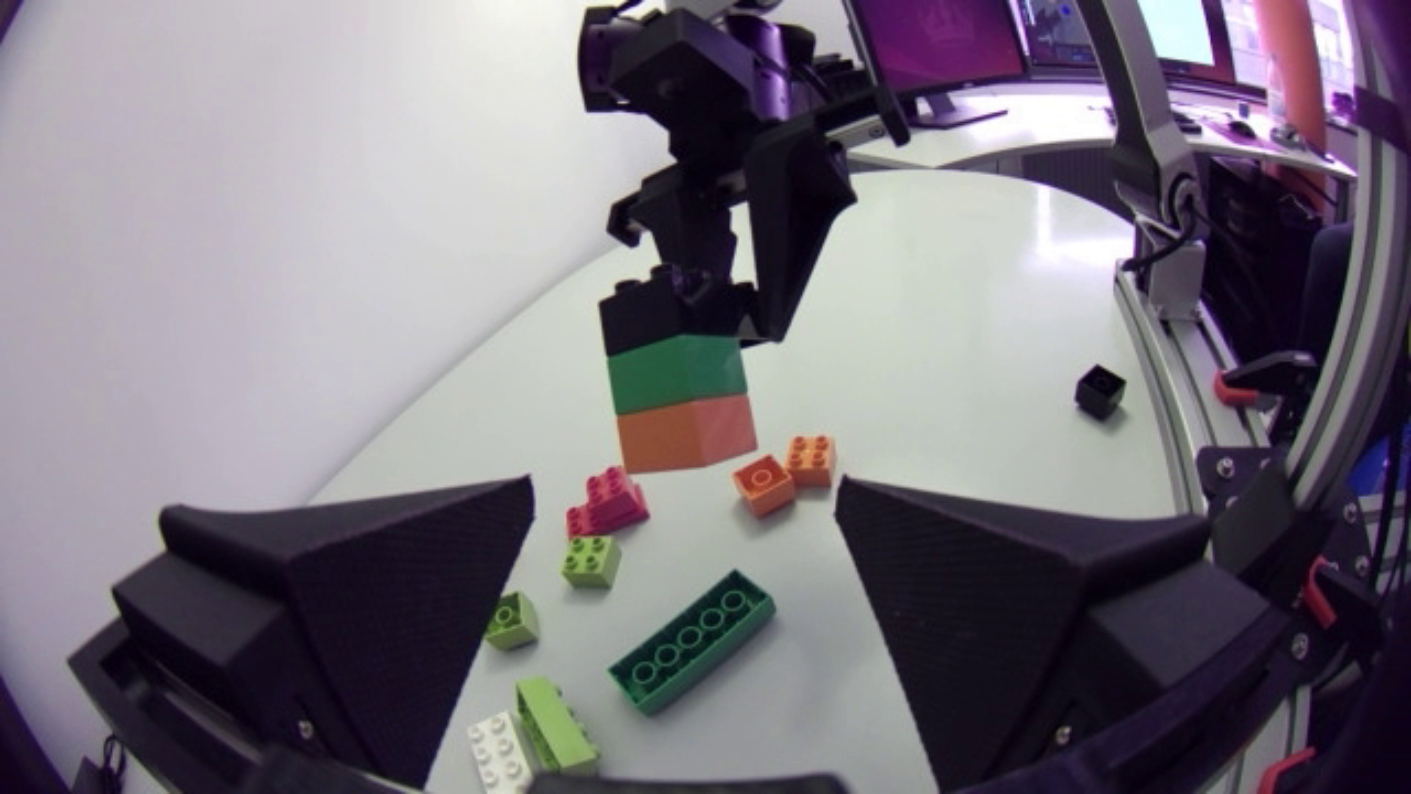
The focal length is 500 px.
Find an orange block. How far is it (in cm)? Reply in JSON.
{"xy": [693, 433], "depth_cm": 14.7}
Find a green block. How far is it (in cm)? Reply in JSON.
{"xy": [669, 662], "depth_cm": 23.9}
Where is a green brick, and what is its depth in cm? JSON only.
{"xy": [596, 554], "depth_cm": 31.5}
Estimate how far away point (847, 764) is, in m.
0.169
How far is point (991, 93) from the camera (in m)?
1.402
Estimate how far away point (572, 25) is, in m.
0.899
